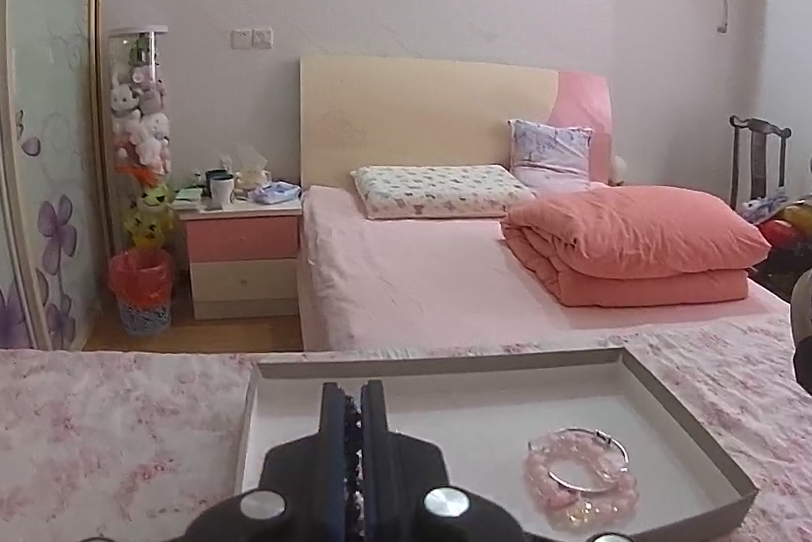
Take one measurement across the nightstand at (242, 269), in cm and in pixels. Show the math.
True size ≈ 46.9 cm
Edge pixels: (240, 201), (244, 317)
Size in the image = √((244 - 240)² + (317 - 201)²) = 116 px
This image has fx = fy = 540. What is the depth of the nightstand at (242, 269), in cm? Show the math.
Depth = focal length × true size / size in the image = 540 × 46.9 / 116 = 218.3 cm
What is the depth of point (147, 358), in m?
0.481
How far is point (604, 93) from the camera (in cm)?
234.3
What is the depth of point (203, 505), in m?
0.312
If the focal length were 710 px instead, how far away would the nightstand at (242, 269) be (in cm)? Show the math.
Depth = focal length × true size / size in the image = 710 × 46.9 / 116 = 287.1 cm
